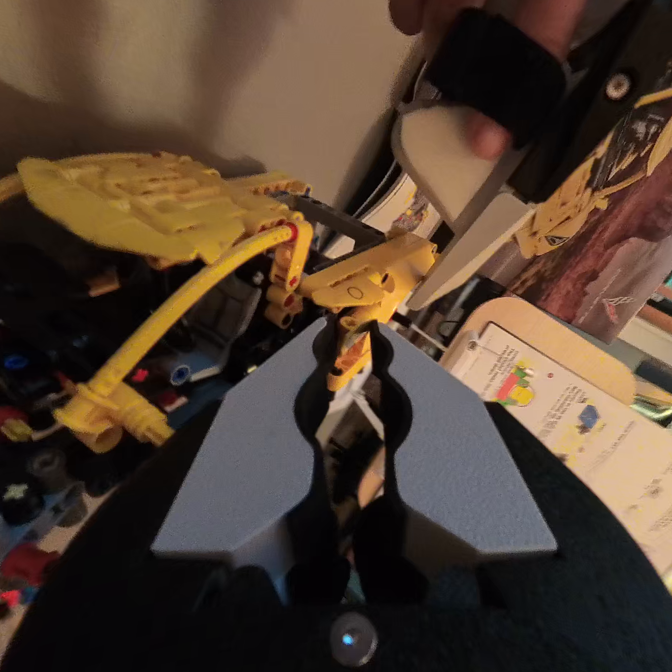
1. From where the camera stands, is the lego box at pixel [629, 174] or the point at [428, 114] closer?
I'd say the point at [428, 114].
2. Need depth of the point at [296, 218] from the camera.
Close to 133 millimetres.
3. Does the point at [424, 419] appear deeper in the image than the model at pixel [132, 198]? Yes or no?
No.
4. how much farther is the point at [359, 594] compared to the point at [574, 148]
Close to 384 millimetres.
